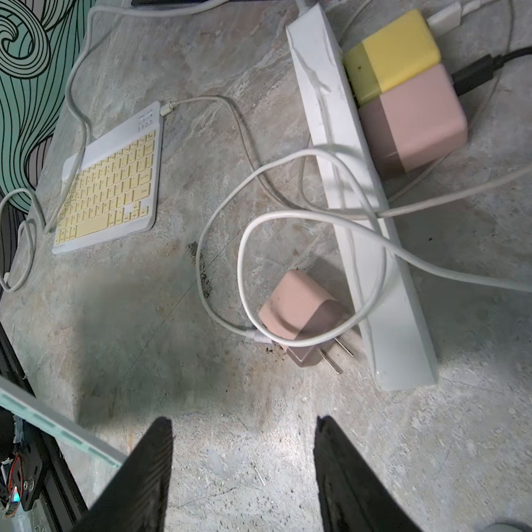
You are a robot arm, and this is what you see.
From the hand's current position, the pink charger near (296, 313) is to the right.
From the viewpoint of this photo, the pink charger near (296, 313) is 18.1 cm away.
